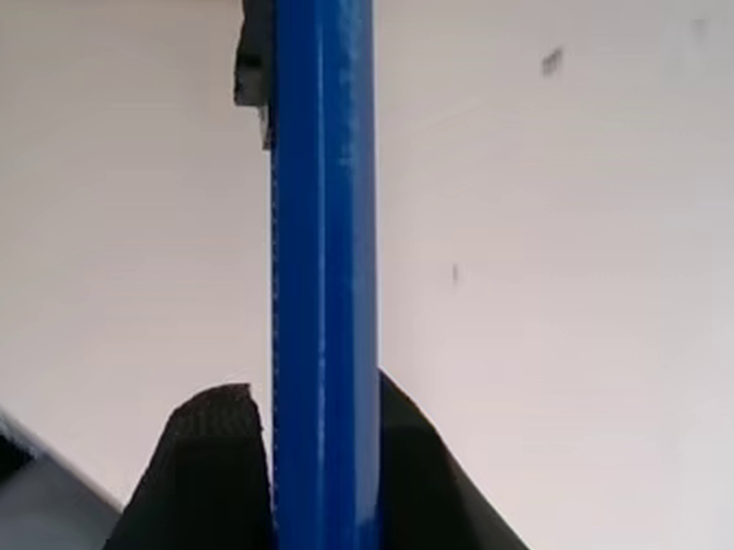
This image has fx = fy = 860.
<question>camera to point (644, 57) distance pls
Give it in centimeters. Just the number.</question>
<answer>17.1</answer>
<question>what's the real distance point (665, 27) to point (330, 202)
Give it in centimeters. Just the number.</question>
<answer>12.8</answer>
<question>Point (477, 535) is how far from point (215, 499)? Give it in centimeters. Just the number.</question>
<answer>2.1</answer>
<question>What's the distance from my viewpoint to point (351, 444)? Give it in centimeters. Just the number.</question>
<answer>6.0</answer>
<question>Compare point (477, 535) with point (665, 27): which one is closer to the camera?</question>
<answer>point (477, 535)</answer>
<question>Estimate how far from the lens point (215, 499) is. Give it in centimeters. Just the number.</question>
<answer>6.8</answer>
<question>What depth would a depth sensor at the camera report for point (349, 118)? Give it in centimeters. Just the number.</question>
<answer>6.5</answer>
